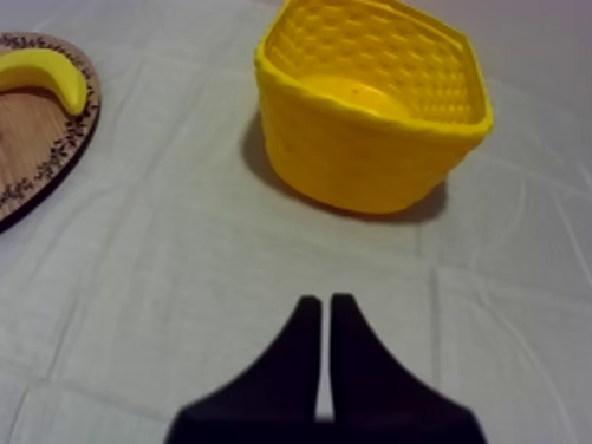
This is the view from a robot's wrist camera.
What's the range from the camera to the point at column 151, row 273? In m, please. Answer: 0.289 m
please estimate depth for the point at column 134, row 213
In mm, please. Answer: 315 mm
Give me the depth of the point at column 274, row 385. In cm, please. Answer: 7.9 cm
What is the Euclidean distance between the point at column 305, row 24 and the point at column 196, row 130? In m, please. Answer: 0.147 m
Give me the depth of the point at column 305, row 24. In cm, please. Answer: 41.1 cm
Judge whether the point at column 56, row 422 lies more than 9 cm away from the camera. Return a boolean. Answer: true
